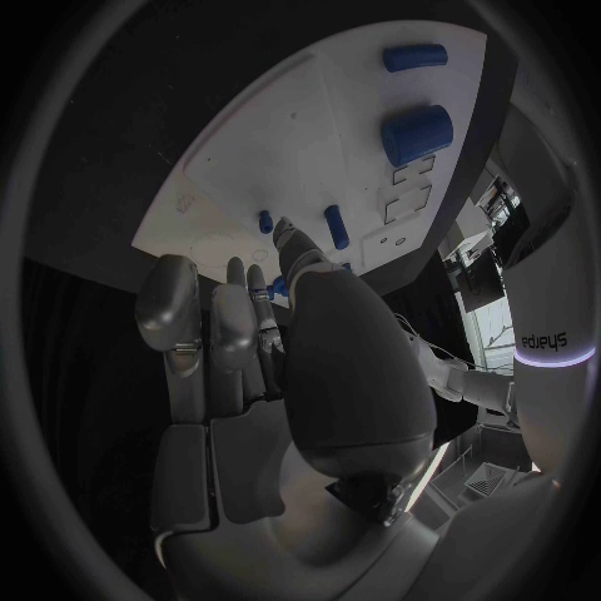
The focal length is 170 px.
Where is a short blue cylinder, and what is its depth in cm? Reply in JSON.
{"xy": [332, 213], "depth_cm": 16.1}
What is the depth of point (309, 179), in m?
0.131
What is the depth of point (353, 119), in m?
0.099
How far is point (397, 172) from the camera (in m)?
0.138
